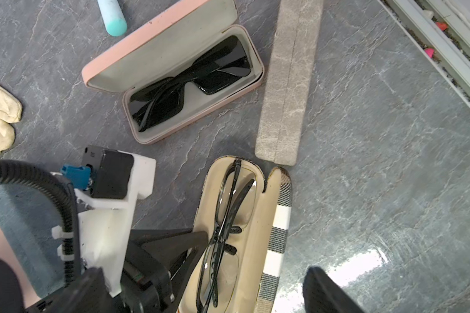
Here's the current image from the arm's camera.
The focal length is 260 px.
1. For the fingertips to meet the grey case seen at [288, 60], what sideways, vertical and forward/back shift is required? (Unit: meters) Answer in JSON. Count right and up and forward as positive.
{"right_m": 0.070, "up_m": 0.046, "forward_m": 0.150}
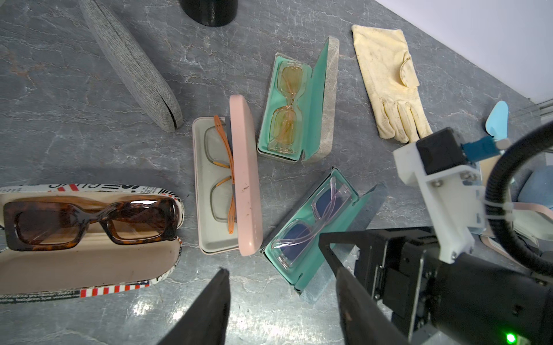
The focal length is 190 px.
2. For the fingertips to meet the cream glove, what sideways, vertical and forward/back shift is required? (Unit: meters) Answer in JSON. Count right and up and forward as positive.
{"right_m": 0.221, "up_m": 0.057, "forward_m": 0.356}
